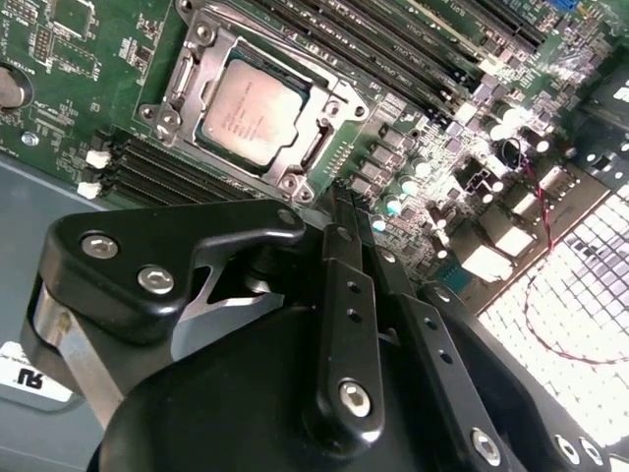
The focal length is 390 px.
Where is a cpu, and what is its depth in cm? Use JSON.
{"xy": [251, 110], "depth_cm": 19.2}
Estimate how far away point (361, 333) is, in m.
0.078
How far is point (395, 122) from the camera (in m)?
0.203
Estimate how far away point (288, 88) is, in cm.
18.7
